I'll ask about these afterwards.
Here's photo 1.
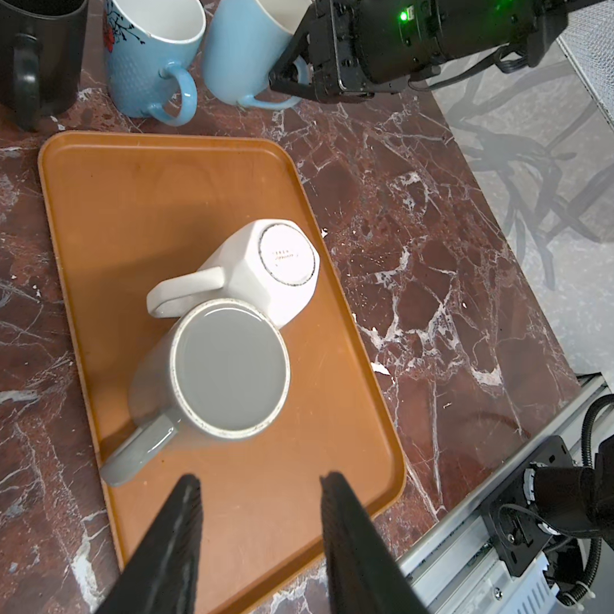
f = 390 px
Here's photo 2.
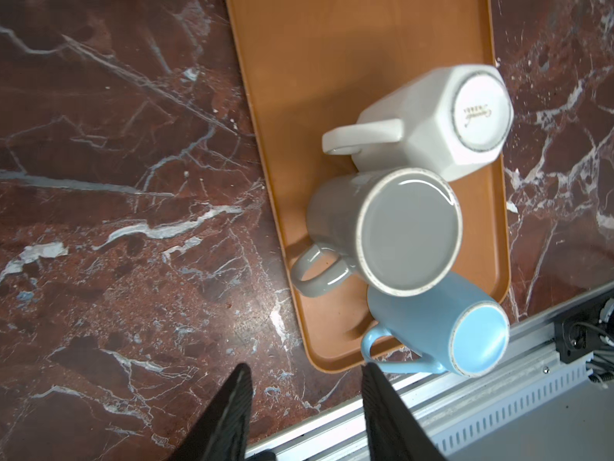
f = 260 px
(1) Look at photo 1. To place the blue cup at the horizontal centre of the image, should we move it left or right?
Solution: right
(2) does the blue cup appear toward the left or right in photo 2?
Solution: right
